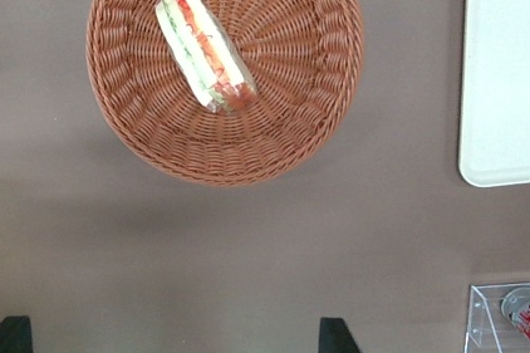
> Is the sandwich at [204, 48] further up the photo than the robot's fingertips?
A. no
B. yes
B
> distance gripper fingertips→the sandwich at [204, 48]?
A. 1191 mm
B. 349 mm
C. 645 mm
B
